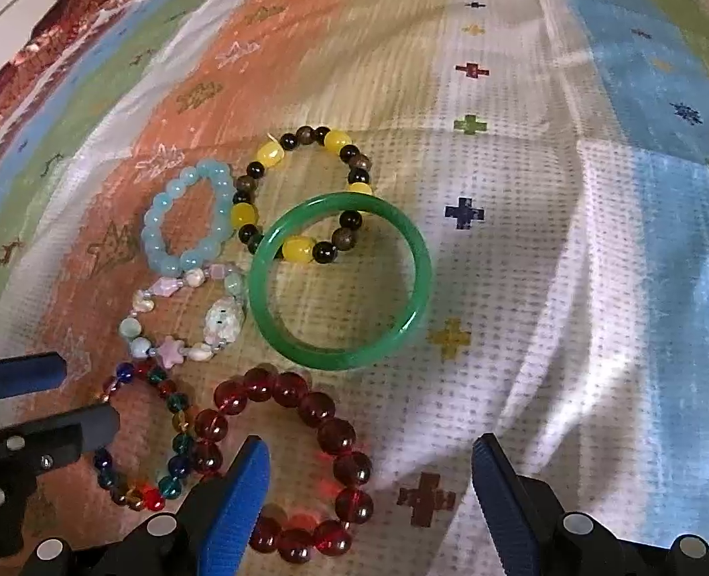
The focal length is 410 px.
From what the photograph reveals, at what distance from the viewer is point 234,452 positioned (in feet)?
0.465

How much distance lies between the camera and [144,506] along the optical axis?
0.134m

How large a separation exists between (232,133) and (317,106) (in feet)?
0.175

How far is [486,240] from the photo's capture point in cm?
16.0

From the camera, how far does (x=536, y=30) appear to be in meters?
0.237

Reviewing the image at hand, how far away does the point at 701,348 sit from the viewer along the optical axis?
0.398 feet

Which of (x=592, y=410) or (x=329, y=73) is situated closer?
(x=592, y=410)

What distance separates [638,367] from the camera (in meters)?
0.125

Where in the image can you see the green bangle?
(342, 283)

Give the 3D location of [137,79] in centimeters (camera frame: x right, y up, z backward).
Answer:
(-20.5, 20.5, -31.7)

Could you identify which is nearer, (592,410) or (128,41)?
(592,410)

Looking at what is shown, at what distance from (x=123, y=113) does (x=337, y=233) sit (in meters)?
0.256

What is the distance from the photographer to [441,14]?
0.262 m

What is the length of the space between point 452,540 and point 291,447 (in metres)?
0.065

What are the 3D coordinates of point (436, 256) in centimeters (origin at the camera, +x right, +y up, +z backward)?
(3.2, 1.3, -16.2)

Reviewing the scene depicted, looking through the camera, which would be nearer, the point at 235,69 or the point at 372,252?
the point at 372,252

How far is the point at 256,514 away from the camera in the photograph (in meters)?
0.095

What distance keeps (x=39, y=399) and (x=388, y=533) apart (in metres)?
0.193

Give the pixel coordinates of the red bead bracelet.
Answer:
[292,464]
